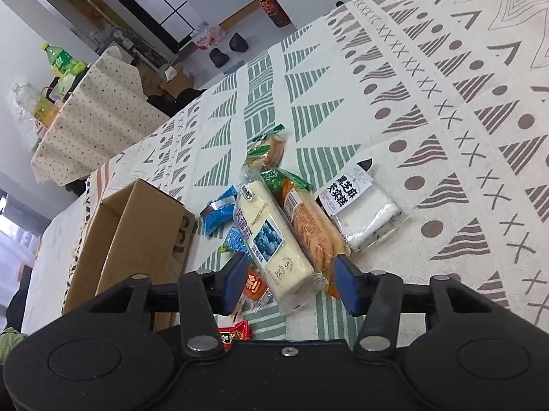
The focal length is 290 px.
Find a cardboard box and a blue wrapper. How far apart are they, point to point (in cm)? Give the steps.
Cardboard box: pixel (140, 231), depth ≈ 29.7 cm
Blue wrapper: pixel (219, 210), depth ≈ 33.2 cm
Offset across the image ≈ 8.9 cm
Depth offset = 33.2 - 29.7 = 3.5 cm
Distance = sqrt(offset across the image^2 + depth offset^2) = sqrt(8.9^2 + 3.5^2) = 9.6 cm
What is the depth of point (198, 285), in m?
0.09
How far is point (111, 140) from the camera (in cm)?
87.0
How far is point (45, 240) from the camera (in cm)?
100.0
